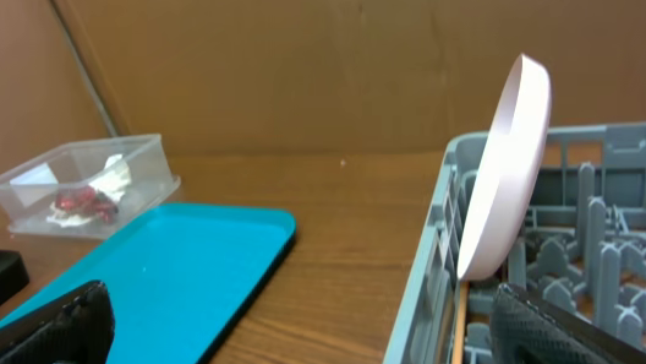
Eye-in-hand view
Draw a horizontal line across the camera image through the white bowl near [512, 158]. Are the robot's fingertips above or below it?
below

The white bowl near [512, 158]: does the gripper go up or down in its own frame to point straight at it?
down

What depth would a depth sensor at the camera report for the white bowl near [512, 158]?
9.5 inches

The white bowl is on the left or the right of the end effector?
right

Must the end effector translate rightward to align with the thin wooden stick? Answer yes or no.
yes

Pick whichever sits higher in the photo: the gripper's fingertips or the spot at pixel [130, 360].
the gripper's fingertips

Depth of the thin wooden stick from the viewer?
11.0 inches

